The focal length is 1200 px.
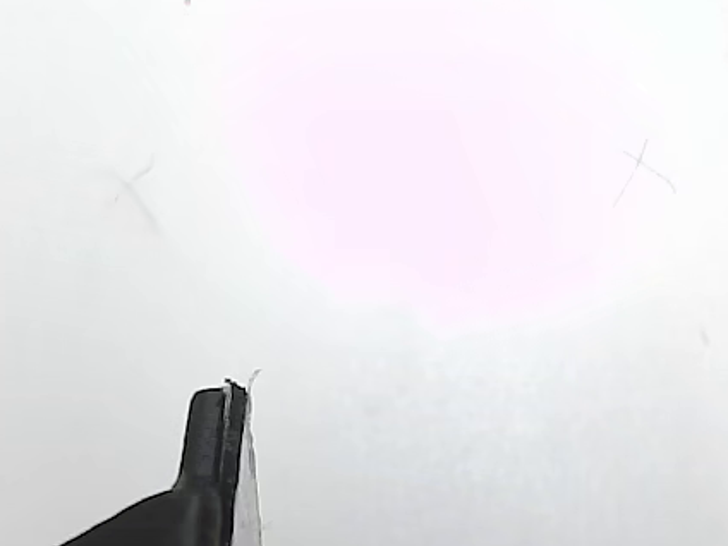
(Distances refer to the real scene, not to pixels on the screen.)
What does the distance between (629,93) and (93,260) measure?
0.14 meters

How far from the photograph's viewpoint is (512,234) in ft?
0.94

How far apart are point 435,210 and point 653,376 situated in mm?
67

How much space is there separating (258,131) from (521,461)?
10.2 cm

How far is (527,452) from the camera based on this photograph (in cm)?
26.7

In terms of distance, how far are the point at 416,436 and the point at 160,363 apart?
6.0cm

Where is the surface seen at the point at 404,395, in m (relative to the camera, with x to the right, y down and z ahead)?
(0.009, 0.028, 0.269)

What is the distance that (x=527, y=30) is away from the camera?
0.31 m

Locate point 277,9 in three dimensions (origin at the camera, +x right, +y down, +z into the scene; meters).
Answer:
(-0.023, -0.069, 0.304)

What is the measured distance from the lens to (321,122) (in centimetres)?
29.3

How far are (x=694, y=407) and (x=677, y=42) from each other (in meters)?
0.10

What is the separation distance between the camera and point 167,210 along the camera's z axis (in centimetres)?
28.1

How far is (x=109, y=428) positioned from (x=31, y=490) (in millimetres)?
23

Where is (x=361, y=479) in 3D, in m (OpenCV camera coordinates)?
(-0.001, 0.046, 0.261)

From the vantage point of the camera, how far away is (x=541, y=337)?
0.28 m

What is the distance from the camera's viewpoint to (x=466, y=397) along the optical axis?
0.27 m

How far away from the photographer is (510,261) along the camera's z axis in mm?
283

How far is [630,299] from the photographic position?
0.28m
